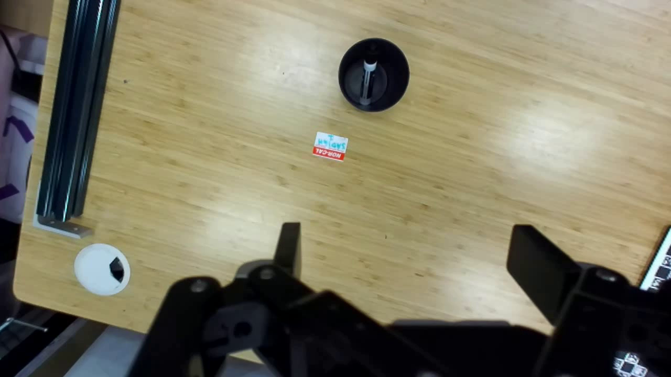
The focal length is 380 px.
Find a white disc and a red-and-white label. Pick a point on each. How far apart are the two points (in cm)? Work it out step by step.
White disc: pixel (95, 268), depth ≈ 66.0 cm
Red-and-white label: pixel (330, 146), depth ≈ 62.1 cm
Offset in the image plane ≈ 45.2 cm
Depth offset = 66.0 - 62.1 = 3.9 cm
Distance = √(offset in the image plane² + depth offset²) = √(45.2² + 3.9²) = 45.4 cm
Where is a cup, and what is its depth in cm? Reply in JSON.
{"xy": [394, 79], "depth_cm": 53.7}
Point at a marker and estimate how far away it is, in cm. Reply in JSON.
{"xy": [368, 81], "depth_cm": 53.4}
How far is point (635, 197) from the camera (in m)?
0.642
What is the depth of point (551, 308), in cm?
13.0
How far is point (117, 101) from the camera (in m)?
0.604
